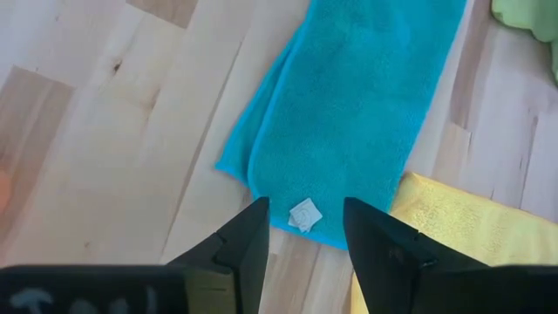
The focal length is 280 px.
Tell me how far it is between the spot at (372,177) and the small white tag at (303,215).
About 7.4 centimeters, straight-line.
Camera distance of the small white tag at (303,215)?
It's 23.4 centimeters away.
Checking: how far is the spot at (362,88) from my camera right now?
26.2 centimeters from the camera.
Q: distance between the spot at (24,193) and the spot at (362,88)?
~27.3 centimeters
Is the spot at (372,177) less than 60 centimeters away from where the picture was taken?
yes
